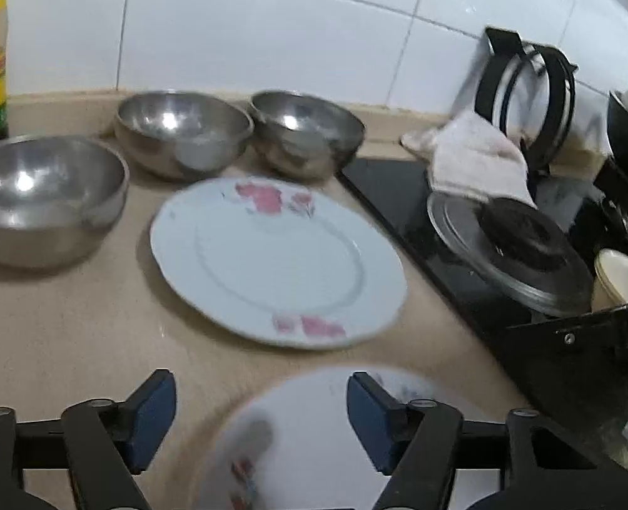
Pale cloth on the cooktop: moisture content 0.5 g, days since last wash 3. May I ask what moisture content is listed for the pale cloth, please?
0.5 g
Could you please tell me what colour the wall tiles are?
The wall tiles are white.
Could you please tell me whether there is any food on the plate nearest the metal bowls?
No, that plate is empty.
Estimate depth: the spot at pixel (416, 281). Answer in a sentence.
It's roughly 13.9 inches from the lens.
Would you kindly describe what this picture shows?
A gripper is held over a beige kitchen counter with two flowered white plates and three metal bowls, next to a black cooktop with a lid and a cloth on it.
